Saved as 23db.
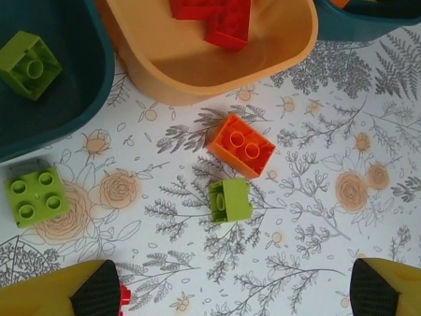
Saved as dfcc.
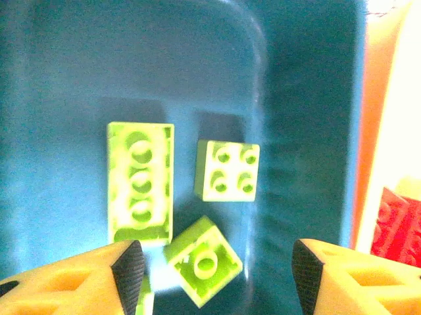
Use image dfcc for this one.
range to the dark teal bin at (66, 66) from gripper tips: 115 mm.
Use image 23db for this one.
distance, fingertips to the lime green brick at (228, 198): 177 mm.
